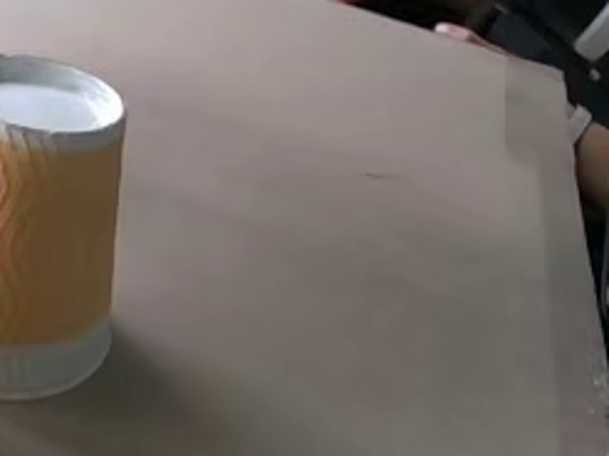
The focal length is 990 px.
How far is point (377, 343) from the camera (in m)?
0.357
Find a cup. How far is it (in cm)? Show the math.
Pixel: (35, 122)
Endpoints: (9, 398), (32, 57)
Size in the image = √((32 - 9)² + (398 - 57)²) = 342 px
Actual size ≈ 9.9 cm
Depth = focal length × actual size / size in the image = 990 × 9.9 / 342 = 28.7 cm
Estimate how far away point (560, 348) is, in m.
0.380
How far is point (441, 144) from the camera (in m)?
0.541
